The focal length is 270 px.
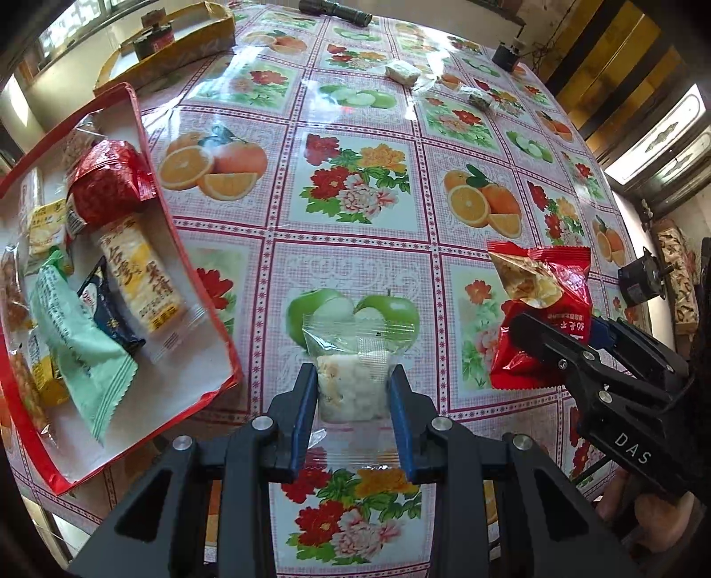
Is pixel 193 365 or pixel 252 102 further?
pixel 252 102

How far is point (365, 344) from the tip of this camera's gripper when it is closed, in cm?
4.1

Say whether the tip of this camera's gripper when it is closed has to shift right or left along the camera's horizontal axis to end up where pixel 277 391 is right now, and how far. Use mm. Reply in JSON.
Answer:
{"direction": "left", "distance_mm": 44}

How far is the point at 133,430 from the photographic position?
0.115 metres

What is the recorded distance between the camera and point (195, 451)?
0.207ft

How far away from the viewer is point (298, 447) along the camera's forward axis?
74 millimetres

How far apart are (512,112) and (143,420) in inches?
21.56

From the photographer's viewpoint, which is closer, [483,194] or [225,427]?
[225,427]

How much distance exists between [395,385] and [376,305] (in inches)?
3.21

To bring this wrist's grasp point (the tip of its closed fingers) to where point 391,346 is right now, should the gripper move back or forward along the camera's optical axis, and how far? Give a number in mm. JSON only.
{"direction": "forward", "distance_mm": 42}

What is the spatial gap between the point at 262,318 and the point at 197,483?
0.380 ft

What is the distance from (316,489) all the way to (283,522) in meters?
0.034

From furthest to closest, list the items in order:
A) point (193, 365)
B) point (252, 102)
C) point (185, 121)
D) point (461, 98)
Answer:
1. point (461, 98)
2. point (252, 102)
3. point (185, 121)
4. point (193, 365)

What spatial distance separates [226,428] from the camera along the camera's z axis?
0.460ft

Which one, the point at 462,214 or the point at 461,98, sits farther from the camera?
the point at 461,98

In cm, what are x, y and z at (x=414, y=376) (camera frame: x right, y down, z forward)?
(4.0, 4.9, 16.9)

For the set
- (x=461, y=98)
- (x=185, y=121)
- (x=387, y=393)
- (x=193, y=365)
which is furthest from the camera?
(x=461, y=98)

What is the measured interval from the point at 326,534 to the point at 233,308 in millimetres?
157

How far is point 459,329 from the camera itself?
0.183m

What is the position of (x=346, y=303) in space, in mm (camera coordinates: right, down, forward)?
(-4, 2, 176)

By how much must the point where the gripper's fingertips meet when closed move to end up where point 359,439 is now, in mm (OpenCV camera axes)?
(4, 50, 22)

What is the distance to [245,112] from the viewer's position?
19.2cm

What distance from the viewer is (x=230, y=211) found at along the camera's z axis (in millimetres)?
170

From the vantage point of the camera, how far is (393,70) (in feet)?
0.798

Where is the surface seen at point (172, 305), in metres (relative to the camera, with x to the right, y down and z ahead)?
(-0.099, 0.003, 0.127)

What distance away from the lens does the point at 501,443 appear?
68 mm

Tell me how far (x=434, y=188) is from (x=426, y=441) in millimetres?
205
